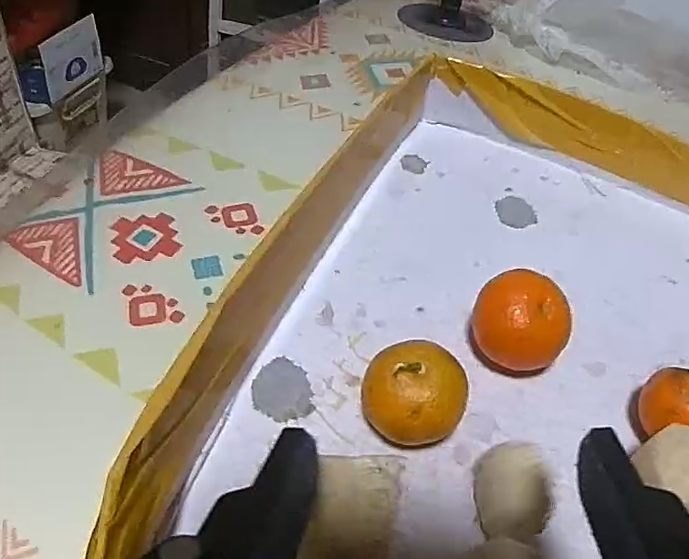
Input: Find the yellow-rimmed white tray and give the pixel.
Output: [528, 105]
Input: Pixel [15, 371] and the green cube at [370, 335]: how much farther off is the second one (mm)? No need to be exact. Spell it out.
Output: not found
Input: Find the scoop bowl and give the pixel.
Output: scoop bowl not found
